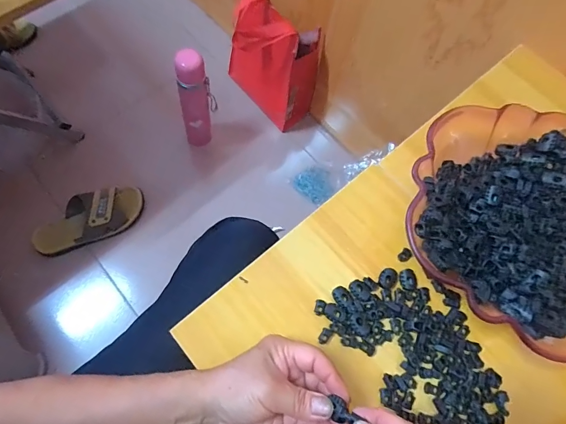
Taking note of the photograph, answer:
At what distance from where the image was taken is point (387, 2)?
0.643 m

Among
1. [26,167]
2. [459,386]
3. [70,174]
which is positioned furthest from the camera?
[70,174]

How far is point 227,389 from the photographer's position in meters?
0.285

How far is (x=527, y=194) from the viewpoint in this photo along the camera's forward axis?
40.7 centimetres

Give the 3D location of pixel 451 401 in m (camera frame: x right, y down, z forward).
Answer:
(0.156, 0.177, 0.351)

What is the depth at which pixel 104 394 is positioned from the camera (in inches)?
11.33

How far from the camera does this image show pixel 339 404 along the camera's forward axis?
283 millimetres

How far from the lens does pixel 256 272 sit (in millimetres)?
375

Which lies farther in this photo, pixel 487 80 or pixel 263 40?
pixel 263 40

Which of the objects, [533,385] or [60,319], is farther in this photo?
[60,319]

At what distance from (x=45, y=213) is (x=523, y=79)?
1.121 m

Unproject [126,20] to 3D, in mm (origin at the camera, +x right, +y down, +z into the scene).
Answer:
(-531, -651, 1188)

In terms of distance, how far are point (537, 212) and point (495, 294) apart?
11.0 centimetres

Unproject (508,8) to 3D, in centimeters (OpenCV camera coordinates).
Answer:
(30.7, -28.0, 52.2)

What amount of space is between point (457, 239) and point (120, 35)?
1.284m

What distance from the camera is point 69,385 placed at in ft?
0.955

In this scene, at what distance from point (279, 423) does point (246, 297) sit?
0.114 metres

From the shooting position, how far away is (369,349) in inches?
14.22

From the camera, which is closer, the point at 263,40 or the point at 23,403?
the point at 23,403

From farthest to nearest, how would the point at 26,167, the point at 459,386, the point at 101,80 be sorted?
the point at 101,80 > the point at 26,167 > the point at 459,386

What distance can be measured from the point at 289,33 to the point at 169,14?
69.0 centimetres

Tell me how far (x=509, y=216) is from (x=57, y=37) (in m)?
1.285

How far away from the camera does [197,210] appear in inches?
36.32
